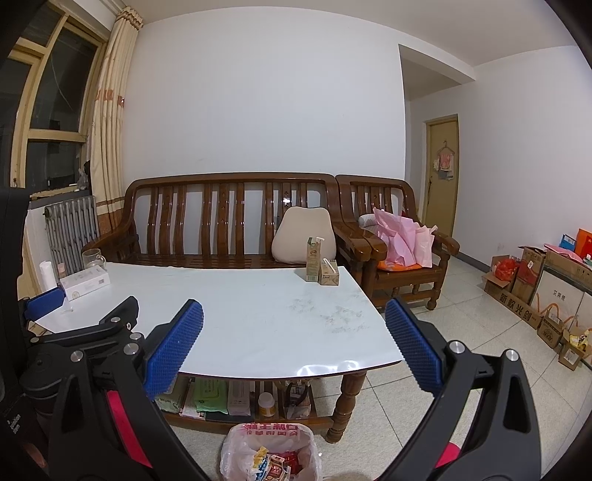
(1) How far into the scene is the spot at (426, 203), counting from the camera? A rough figure will do.
Solution: 125 inches
(2) the spot at (125, 287) further from lens than the spot at (421, 398)
Solution: No
(3) Figure out whether the spot at (284, 340) or the spot at (452, 324) is nearer the camera.
Solution: The spot at (284, 340)
